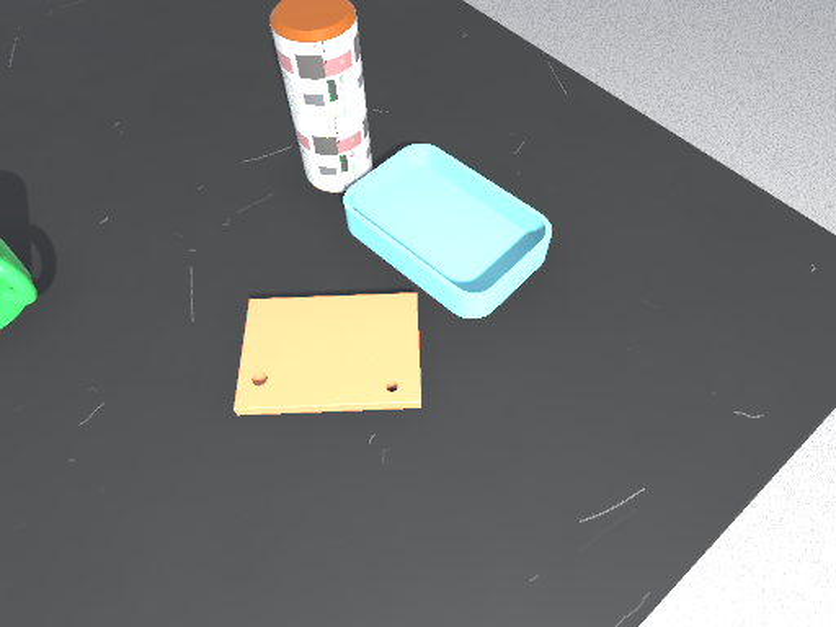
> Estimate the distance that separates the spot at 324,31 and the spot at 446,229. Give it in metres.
About 0.155 m
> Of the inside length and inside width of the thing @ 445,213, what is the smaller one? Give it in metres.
About 0.083 m
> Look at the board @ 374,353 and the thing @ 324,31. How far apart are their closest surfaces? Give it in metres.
About 0.100 m
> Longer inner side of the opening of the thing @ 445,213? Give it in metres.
About 0.129 m
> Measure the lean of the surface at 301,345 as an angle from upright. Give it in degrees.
About 90°
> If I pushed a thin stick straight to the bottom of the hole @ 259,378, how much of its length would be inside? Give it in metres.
About 0.007 m
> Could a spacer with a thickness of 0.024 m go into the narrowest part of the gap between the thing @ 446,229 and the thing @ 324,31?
No
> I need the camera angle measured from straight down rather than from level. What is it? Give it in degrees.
About 33°
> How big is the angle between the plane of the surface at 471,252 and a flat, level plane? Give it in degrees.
About 0°
